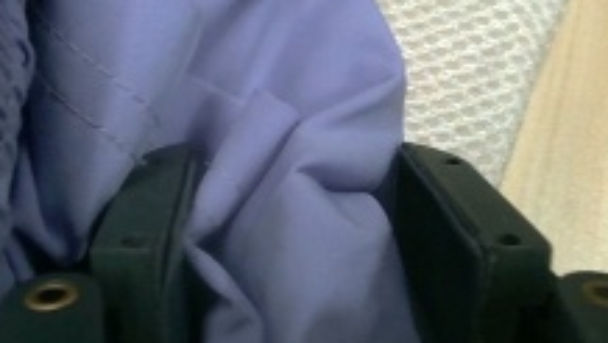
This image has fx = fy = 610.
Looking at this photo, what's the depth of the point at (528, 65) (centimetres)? 14.1 cm from the camera.
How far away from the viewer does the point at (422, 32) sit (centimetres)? It's roughly 14.2 cm from the lens.
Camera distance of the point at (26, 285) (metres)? Maybe 0.068 m.
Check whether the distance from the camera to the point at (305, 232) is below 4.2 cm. no
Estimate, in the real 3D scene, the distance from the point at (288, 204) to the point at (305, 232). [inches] Around 0.2 in, point to point.
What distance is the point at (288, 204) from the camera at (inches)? About 3.6 in.
